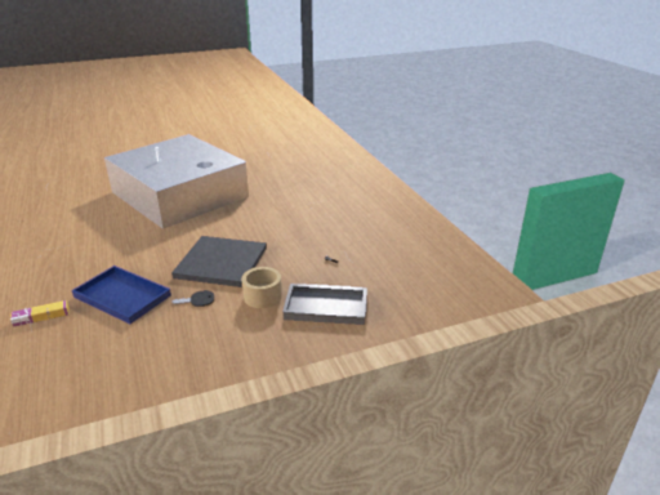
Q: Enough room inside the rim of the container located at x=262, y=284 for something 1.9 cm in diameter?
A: yep
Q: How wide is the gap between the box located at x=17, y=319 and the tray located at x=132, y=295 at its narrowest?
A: 1.5 cm
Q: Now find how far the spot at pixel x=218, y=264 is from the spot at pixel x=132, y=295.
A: 10.4 cm
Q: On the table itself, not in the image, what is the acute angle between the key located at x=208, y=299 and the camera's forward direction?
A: 78 deg
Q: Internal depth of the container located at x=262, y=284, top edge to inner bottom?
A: 2.0 cm
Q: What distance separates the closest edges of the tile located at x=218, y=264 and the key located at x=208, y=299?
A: 1.7 cm
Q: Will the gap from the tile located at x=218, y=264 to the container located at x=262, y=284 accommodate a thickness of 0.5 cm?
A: yep
